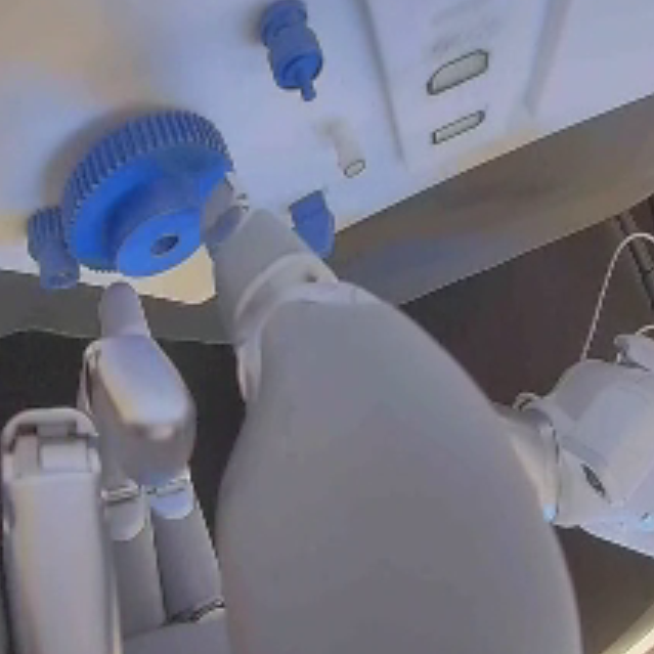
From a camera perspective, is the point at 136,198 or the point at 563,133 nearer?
the point at 136,198

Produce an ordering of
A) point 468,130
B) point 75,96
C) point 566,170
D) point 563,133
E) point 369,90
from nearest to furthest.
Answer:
1. point 75,96
2. point 369,90
3. point 468,130
4. point 563,133
5. point 566,170

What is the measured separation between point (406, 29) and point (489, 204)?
0.799ft

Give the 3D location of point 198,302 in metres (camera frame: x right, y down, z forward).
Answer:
(-0.098, -0.016, 0.305)

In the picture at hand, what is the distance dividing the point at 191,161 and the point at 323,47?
0.050m

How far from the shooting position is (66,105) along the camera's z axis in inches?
3.66

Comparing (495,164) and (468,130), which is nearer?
(468,130)

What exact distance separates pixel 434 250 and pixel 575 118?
0.210 meters

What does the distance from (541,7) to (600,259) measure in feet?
1.999

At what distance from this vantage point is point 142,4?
8.0cm

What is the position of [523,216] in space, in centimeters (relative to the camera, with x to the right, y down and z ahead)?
(20.2, -9.1, 40.2)

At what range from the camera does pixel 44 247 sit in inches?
4.81

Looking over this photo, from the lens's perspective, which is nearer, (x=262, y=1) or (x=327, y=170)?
(x=262, y=1)

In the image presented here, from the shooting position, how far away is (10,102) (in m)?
0.081

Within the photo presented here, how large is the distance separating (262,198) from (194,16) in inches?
4.11

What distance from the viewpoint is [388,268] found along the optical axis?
0.423m

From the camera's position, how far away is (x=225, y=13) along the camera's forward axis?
0.094 meters

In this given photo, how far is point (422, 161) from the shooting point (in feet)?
0.654

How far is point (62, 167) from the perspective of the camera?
0.371 feet

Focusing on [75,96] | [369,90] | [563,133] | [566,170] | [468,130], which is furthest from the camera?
[566,170]

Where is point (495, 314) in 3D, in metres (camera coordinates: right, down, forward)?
(0.279, -0.019, 0.664)

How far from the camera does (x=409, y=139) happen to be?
0.175 meters

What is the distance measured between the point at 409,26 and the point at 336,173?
91 mm
